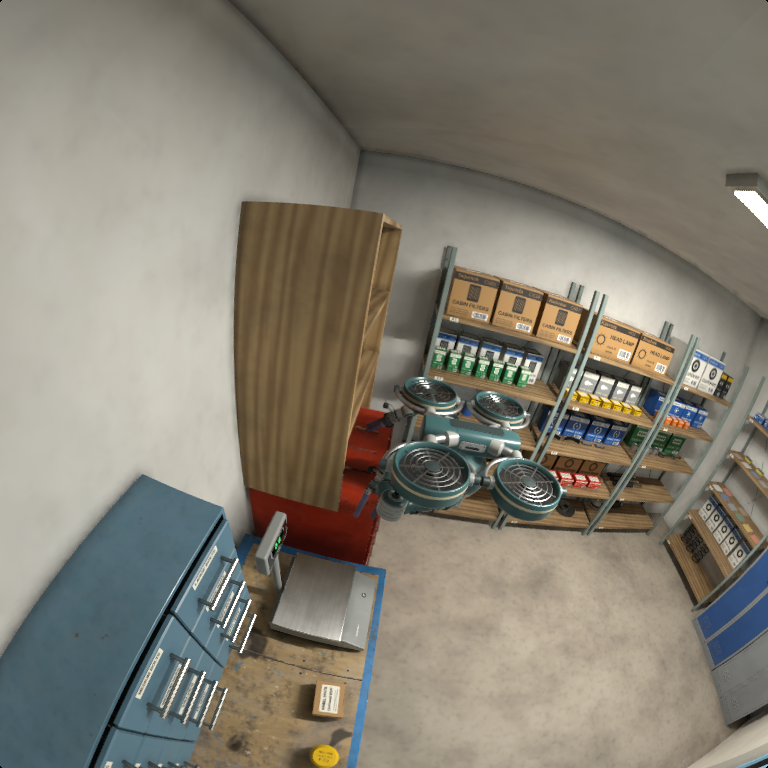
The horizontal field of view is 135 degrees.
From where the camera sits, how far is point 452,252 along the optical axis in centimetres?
164.7

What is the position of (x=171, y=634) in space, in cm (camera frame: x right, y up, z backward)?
(-33.9, -39.9, -33.2)

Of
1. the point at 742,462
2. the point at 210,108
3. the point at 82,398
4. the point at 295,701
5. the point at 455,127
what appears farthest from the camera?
the point at 742,462

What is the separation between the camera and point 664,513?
91.14 inches

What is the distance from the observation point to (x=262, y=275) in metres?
0.83

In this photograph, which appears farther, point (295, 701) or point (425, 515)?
point (425, 515)

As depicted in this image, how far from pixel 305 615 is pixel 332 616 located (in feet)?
0.29

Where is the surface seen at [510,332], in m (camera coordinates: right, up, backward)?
(0.741, 0.302, -1.799)

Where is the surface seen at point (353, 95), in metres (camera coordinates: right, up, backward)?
(-0.115, 1.091, -0.891)

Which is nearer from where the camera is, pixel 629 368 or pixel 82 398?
pixel 82 398

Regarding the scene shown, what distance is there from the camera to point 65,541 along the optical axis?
0.33 meters

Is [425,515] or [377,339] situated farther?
[425,515]

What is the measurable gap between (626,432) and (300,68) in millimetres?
3313

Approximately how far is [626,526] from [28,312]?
12.973ft

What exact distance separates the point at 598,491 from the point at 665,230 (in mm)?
2143

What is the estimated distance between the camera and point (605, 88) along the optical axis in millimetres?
429

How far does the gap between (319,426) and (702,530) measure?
142.76 inches

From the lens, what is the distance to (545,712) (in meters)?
1.07

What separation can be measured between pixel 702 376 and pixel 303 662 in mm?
3194

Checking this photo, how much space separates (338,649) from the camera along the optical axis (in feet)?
2.79

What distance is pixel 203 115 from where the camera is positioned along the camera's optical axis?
45.1cm

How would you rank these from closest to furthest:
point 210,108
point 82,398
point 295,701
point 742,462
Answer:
point 82,398 < point 210,108 < point 295,701 < point 742,462

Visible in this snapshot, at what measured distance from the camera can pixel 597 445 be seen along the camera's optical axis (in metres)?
2.25
